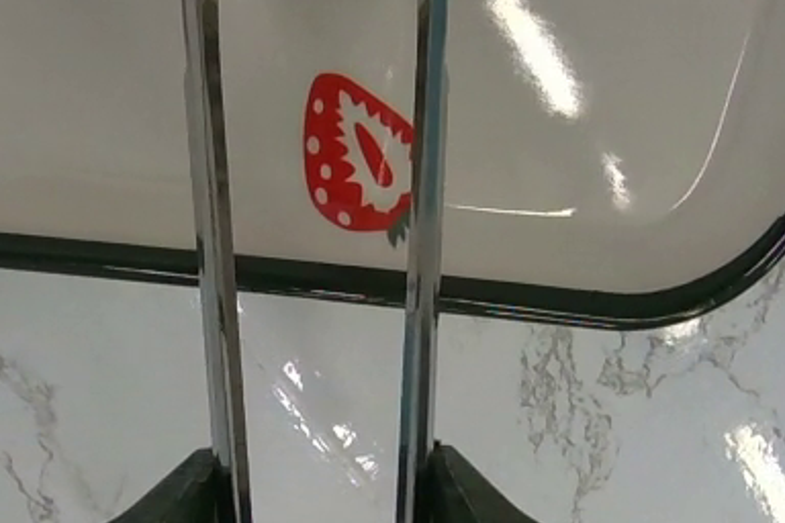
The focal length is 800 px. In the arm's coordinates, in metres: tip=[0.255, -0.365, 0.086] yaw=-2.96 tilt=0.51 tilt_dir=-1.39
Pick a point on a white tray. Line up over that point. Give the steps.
White tray: pixel (667, 35)
Where the gripper would land: (324, 338)
Error right in the picture: about 0.080 m
Error up in the picture: about 0.076 m
Picture right, in the arm's axes = (cos(yaw), sin(yaw)) = (cos(-2.96), sin(-2.96)) = (-0.984, -0.181)
Picture up, in the arm's axes = (-sin(yaw), cos(yaw)) = (0.181, -0.984)
Move = error right * picture right + error up * picture up = 0.080 * (-0.984, -0.181) + 0.076 * (0.181, -0.984) = (-0.065, -0.089) m
New position = tip + move = (0.255, -0.365) + (-0.065, -0.089) = (0.190, -0.454) m
Length of the move = sqrt((-0.065)^2 + (-0.089)^2) = 0.110 m
Lined up to begin with (within 0.02 m)? 0.110 >= 0.02, so no
